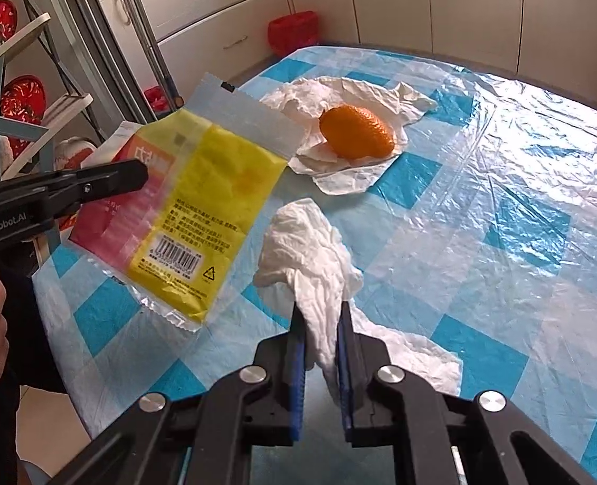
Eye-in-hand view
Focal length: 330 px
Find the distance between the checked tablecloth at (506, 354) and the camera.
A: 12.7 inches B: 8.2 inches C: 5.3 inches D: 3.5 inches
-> C: 5.3 inches
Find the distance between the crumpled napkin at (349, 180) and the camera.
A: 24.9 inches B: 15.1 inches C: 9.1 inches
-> C: 9.1 inches
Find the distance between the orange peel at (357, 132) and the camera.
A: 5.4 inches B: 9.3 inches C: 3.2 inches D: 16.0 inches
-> B: 9.3 inches
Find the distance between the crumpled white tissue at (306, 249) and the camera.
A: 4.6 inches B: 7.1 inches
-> A: 4.6 inches
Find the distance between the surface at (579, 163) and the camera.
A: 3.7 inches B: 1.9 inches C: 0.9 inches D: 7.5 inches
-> D: 7.5 inches
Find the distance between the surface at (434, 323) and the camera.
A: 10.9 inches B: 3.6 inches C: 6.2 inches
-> C: 6.2 inches
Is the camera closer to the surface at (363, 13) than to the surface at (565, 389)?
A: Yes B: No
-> B: No
